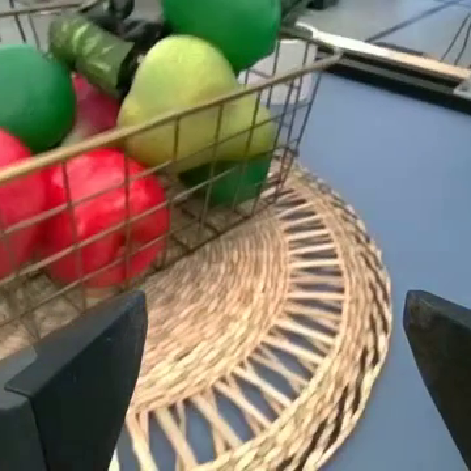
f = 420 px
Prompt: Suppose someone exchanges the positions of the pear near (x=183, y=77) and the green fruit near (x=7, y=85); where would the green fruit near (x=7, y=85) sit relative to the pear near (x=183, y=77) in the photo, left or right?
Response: right

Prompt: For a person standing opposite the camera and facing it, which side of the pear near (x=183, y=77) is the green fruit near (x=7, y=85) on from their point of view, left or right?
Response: right

